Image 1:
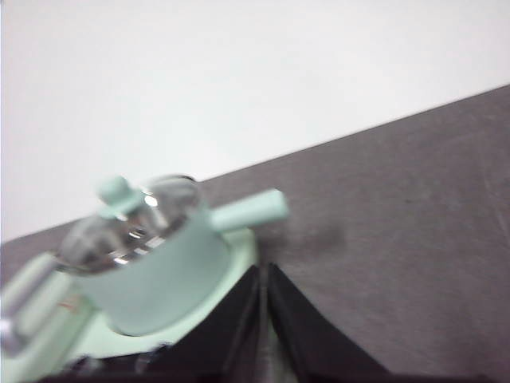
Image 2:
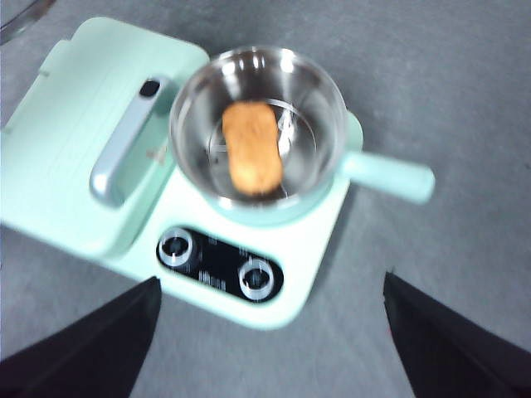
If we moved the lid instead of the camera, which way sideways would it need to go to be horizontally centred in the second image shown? right
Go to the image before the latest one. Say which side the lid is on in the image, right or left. left
